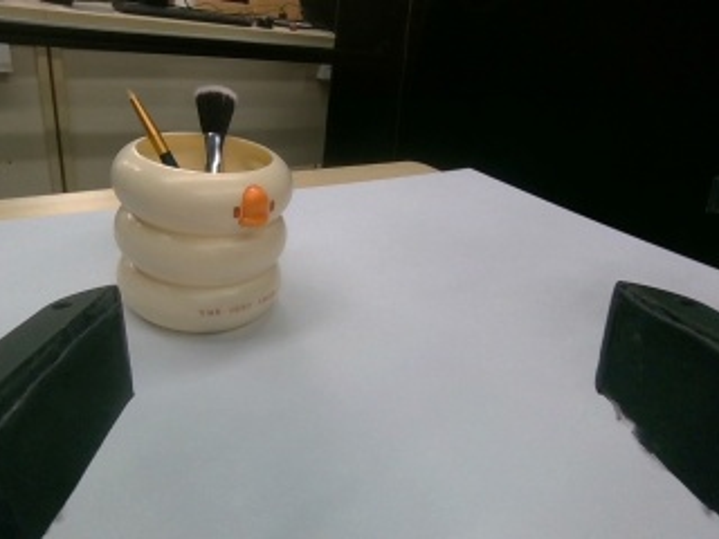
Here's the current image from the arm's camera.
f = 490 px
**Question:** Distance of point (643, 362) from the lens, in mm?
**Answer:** 84 millimeters

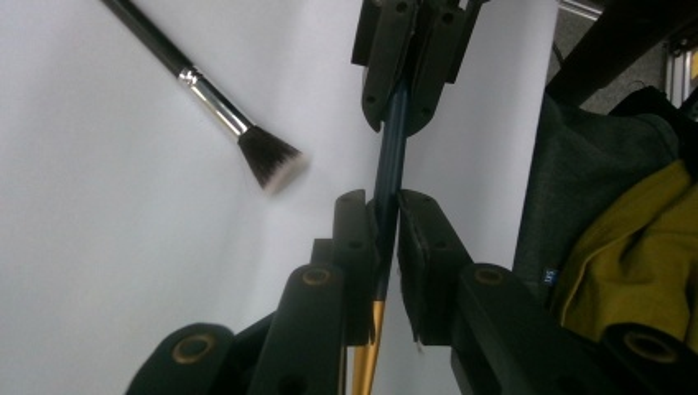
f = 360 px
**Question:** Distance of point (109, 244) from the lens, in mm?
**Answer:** 165 millimeters

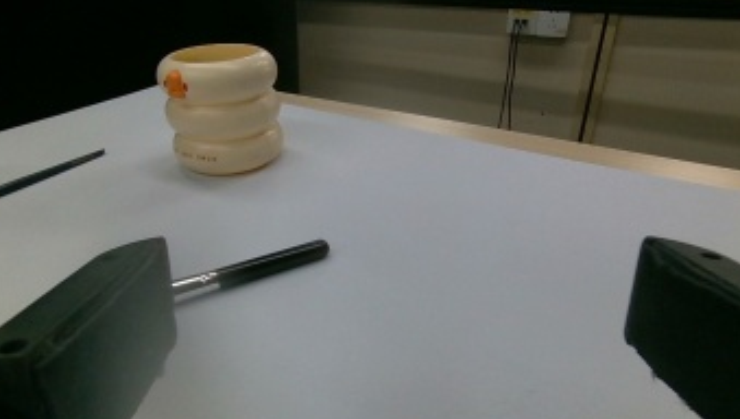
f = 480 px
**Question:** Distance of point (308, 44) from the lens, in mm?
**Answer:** 1767 millimeters

